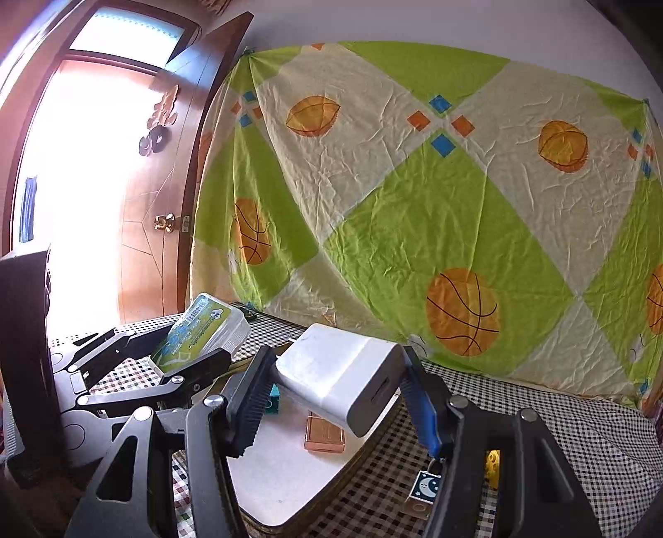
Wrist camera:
[request] Between the white rectangular charger block at x=339, y=383 and point x=325, y=166, which is further from where the shot was taken?
[reply] Point x=325, y=166
[request] Between point x=281, y=402 and point x=457, y=207, which is further from where the shot was taken?
[reply] Point x=457, y=207
[request] Between point x=520, y=303 and point x=355, y=121, which is further from where the shot was taken?
[reply] Point x=355, y=121
[request] Between point x=159, y=229 and point x=482, y=133, which is further from where the shot was taken?
[reply] Point x=159, y=229
[request] Please estimate how far the white rectangular charger block at x=339, y=383 lies from point x=520, y=303.
[reply] Roughly 43.8 cm
